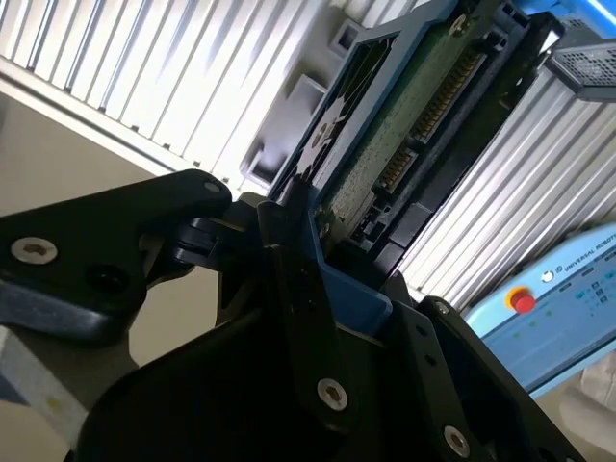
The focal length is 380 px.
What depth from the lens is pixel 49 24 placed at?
406 millimetres

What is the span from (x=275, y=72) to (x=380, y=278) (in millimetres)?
374

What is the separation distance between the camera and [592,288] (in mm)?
539

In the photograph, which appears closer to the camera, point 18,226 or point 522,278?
point 18,226

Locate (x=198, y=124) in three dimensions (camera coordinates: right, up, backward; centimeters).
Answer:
(-12.9, 12.5, -45.4)

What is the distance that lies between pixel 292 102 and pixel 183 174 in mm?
352

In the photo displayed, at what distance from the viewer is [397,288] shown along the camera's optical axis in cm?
12.4

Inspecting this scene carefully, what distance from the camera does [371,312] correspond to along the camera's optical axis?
0.11 m

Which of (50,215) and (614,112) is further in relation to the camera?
(614,112)

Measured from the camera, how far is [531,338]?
1.843ft

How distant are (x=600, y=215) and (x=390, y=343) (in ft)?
1.86

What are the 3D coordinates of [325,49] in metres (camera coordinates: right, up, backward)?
(0.021, 0.201, -0.424)

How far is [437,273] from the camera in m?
0.55

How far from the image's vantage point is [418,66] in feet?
0.40

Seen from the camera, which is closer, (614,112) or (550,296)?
(614,112)

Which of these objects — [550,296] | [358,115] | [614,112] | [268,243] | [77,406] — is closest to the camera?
[77,406]

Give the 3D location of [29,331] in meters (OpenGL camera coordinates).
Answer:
(-0.046, -0.017, -0.063)

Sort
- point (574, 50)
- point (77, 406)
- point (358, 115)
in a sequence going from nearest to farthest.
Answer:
point (77, 406) → point (358, 115) → point (574, 50)

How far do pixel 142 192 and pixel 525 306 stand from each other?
0.54 metres

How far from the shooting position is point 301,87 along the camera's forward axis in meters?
0.43

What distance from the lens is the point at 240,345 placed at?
7.7cm

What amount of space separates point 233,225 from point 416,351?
0.06 m
